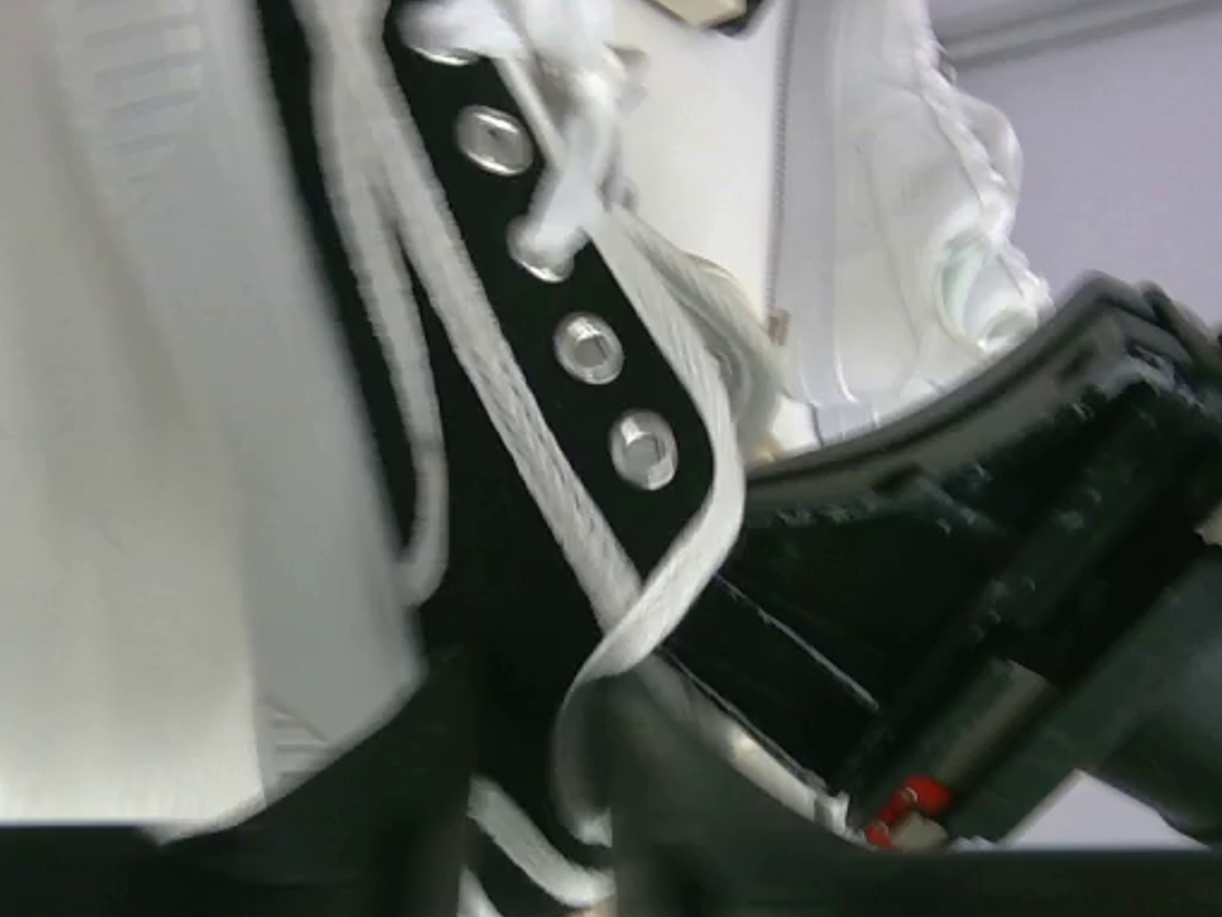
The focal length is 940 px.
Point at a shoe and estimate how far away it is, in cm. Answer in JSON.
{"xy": [903, 289], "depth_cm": 49.0}
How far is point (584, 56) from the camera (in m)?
0.134
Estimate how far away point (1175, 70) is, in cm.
67.3
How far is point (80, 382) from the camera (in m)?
0.219
